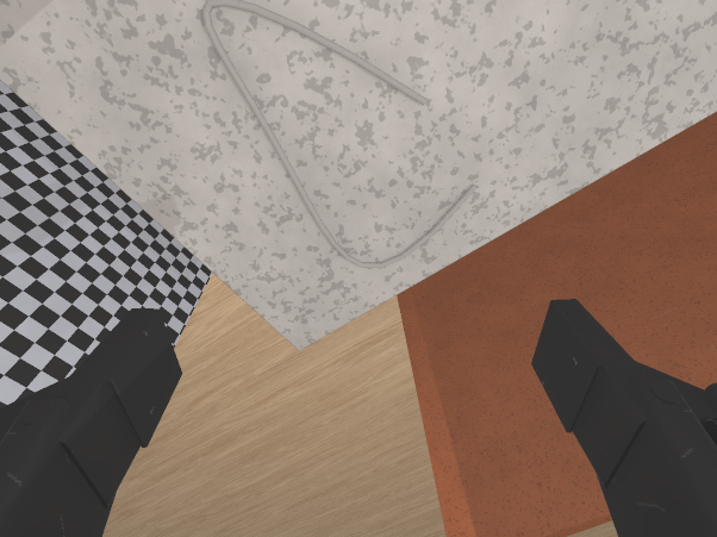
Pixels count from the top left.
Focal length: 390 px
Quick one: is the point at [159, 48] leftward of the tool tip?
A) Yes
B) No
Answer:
A
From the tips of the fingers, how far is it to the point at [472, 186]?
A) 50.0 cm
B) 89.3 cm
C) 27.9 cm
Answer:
C
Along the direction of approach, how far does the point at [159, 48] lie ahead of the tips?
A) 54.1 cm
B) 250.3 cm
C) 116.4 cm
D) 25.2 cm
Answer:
D
